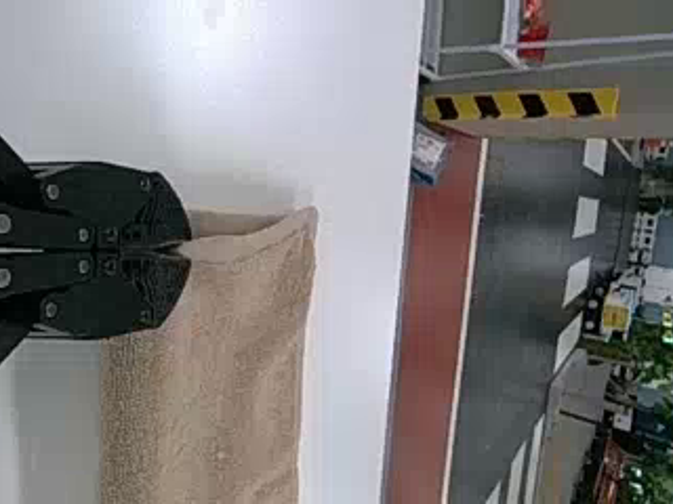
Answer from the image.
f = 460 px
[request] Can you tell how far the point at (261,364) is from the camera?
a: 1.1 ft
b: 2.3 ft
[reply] a
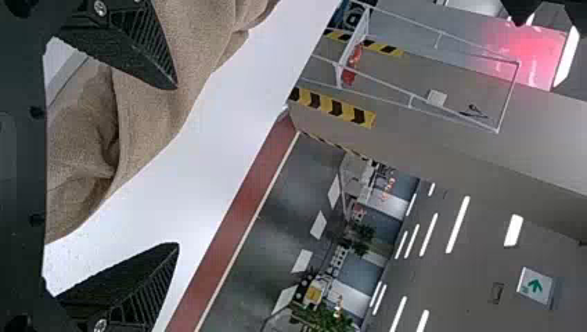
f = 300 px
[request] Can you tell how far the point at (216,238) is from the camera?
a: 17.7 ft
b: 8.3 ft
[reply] b
